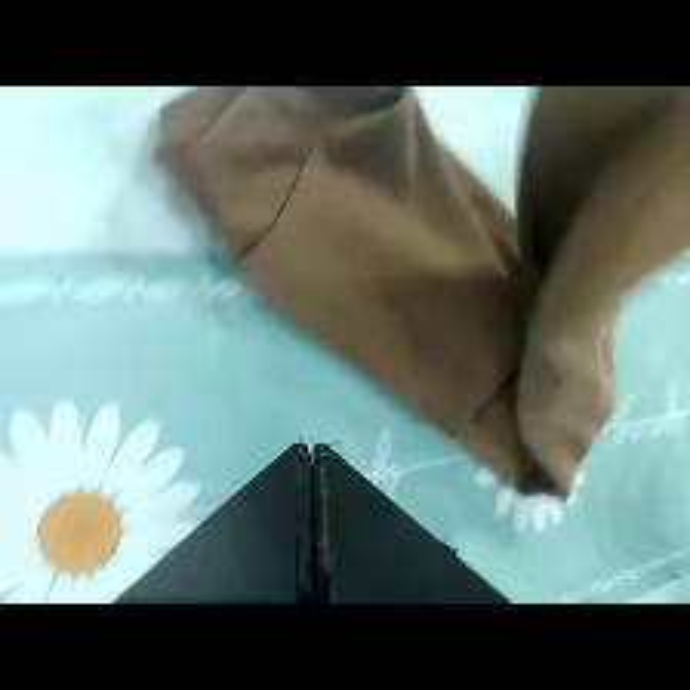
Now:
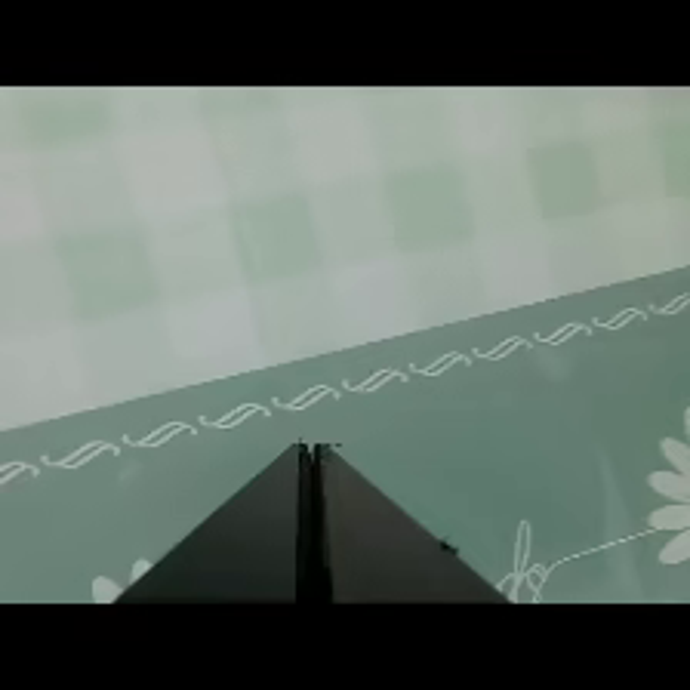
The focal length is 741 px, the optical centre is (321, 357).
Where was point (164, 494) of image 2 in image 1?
[100, 340]
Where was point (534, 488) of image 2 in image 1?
[401, 404]
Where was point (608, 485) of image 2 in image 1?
[453, 413]
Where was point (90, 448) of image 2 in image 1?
[37, 280]
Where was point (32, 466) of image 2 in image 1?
out of view
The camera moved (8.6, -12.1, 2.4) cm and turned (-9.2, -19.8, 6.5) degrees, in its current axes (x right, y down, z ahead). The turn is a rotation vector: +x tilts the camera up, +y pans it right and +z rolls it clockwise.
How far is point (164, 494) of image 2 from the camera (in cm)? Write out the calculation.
In image 1: (100, 340)
Lens distortion: small
With the camera's turn undone = (100, 340) rotated by (9.2, 19.8, -6.5) degrees = (354, 232)
Parallax in y = 232 - 494 = -262 px
Pixels from centre = 232 - 357 = -125 px
Depth = (focal length * move down - pixels from centre * move ahead) / parallax = (741 * (-12.1) - (-125) * 2.4) / (-262) = (-8966.1 - (-300)) / (-262) = -8666.1 / (-262) = 33.1 cm
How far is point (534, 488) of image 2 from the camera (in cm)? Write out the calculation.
In image 1: (401, 404)
Lens distortion: small
With the camera's turn undone = (401, 404) rotated by (9.2, 19.8, -6.5) degrees = (681, 256)
Parallax in y = 256 - 488 = -232 px
Pixels from centre = 256 - 357 = -101 px
Depth = (focal length * move down - pixels from centre * move ahead) / parallax = (741 * (-12.1) - (-101) * 2.4) / (-232) = (-8966.1 - (-242.4)) / (-232) = -8723.7 / (-232) = 37.6 cm
